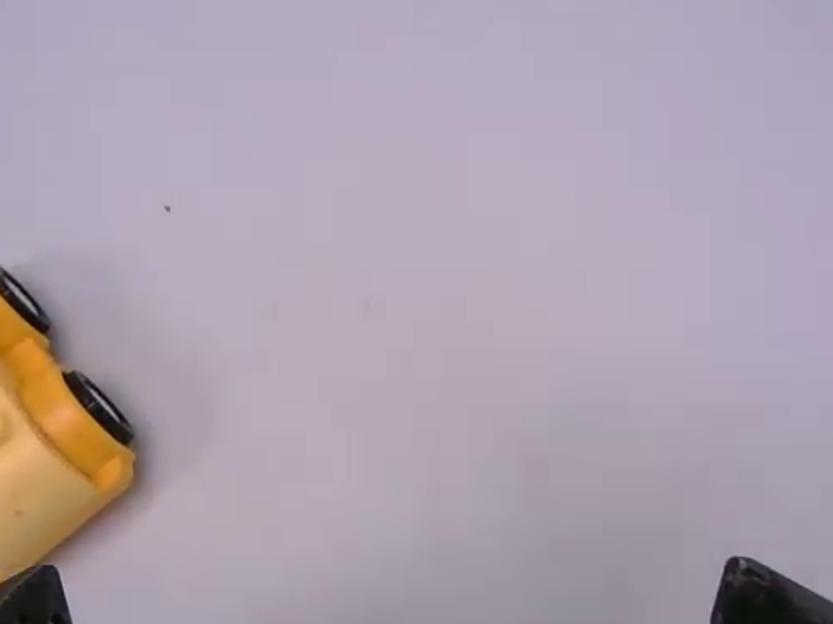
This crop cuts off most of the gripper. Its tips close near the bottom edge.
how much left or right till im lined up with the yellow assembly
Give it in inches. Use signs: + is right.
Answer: -4
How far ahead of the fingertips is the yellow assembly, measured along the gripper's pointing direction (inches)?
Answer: 3
